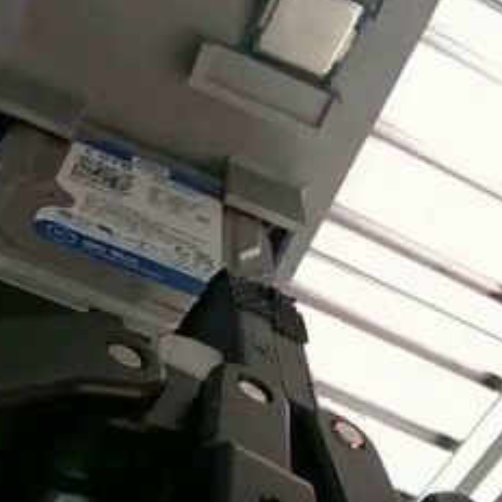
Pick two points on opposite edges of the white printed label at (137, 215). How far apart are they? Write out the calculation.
True size ≈ 5.7 cm
Endpoints: (58, 183), (221, 249)
Apparent size = √((221 - 58)² + (249 - 183)²) = 176 px
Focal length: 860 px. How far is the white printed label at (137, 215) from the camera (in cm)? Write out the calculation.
Distance = focal length · true size / apparent size = 860 · 5.7 / 176 = 27.9 cm
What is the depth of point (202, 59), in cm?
31.9
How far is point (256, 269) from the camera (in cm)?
28.8
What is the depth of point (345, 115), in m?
0.34
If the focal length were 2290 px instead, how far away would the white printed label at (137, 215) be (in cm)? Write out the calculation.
Distance = focal length · true size / apparent size = 2290 · 5.7 / 176 = 74.2 cm
